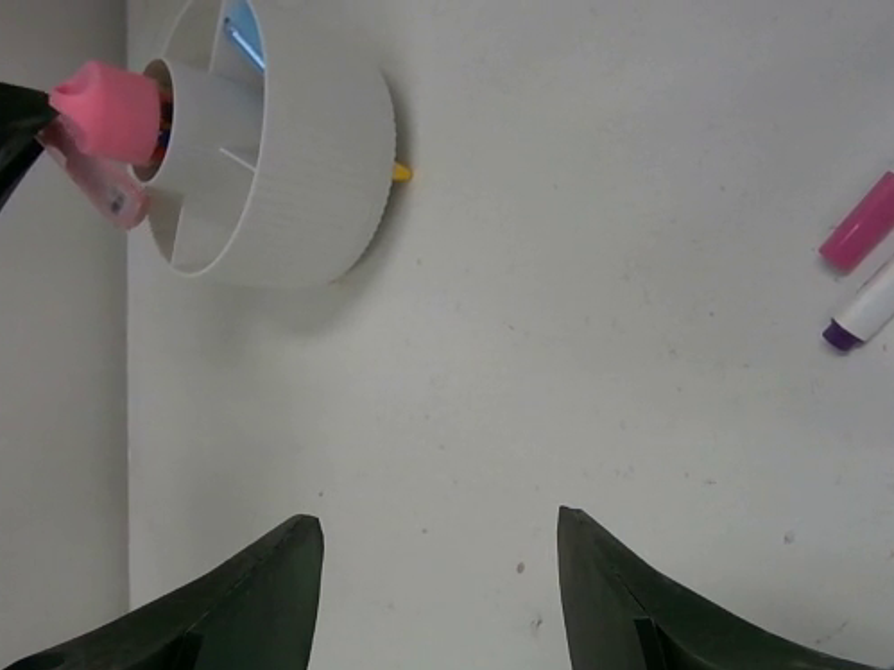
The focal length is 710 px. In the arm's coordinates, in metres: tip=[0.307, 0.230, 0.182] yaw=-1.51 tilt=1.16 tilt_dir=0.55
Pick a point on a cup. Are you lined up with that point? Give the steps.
Cup: at (309, 180)
Going straight down, the gripper lands at: (764, 505)
Offset right in the picture ≈ -0.183 m
Offset up in the picture ≈ 0.158 m
Picture right, in the arm's axes = (cos(yaw), sin(yaw)) = (cos(-1.51), sin(-1.51)) = (0.061, -0.998)
Picture up, in the arm's axes = (-sin(yaw), cos(yaw)) = (0.998, 0.061)
Move = offset right * picture right + offset up * picture up = -0.183 * (0.061, -0.998) + 0.158 * (0.998, 0.061) = (0.147, 0.192) m
New position = tip + move = (0.307, 0.230) + (0.147, 0.192) = (0.454, 0.422) m
Distance to move = sqrt(0.147^2 + 0.192^2) = 0.242 m
Lined up (within 0.02 m)? 0.242 >= 0.02, so no
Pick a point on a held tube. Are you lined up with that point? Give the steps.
Held tube: at (113, 190)
Going straight down, the gripper lands at: (764, 505)
Offset right in the picture ≈ -0.277 m
Offset up in the picture ≈ 0.166 m
Picture right, in the arm's axes = (cos(yaw), sin(yaw)) = (cos(-1.51), sin(-1.51)) = (0.061, -0.998)
Picture up, in the arm's axes = (-sin(yaw), cos(yaw)) = (0.998, 0.061)
Move = offset right * picture right + offset up * picture up = -0.277 * (0.061, -0.998) + 0.166 * (0.998, 0.061) = (0.149, 0.287) m
New position = tip + move = (0.307, 0.230) + (0.149, 0.287) = (0.456, 0.517) m
Distance to move = sqrt(0.149^2 + 0.287^2) = 0.323 m
Lined up (within 0.02 m)? 0.323 >= 0.02, so no
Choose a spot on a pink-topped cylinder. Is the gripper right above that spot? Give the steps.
Pink-topped cylinder: at (108, 99)
Going straight down, the gripper lands at: (764, 505)
Offset right in the picture ≈ -0.226 m
Offset up in the picture ≈ 0.187 m
Picture right, in the arm's axes = (cos(yaw), sin(yaw)) = (cos(-1.51), sin(-1.51)) = (0.061, -0.998)
Picture up, in the arm's axes = (-sin(yaw), cos(yaw)) = (0.998, 0.061)
Move = offset right * picture right + offset up * picture up = -0.226 * (0.061, -0.998) + 0.187 * (0.998, 0.061) = (0.173, 0.237) m
New position = tip + move = (0.307, 0.230) + (0.173, 0.237) = (0.480, 0.467) m
Distance to move = sqrt(0.173^2 + 0.237^2) = 0.293 m
Lined up (within 0.02 m)? 0.293 >= 0.02, so no
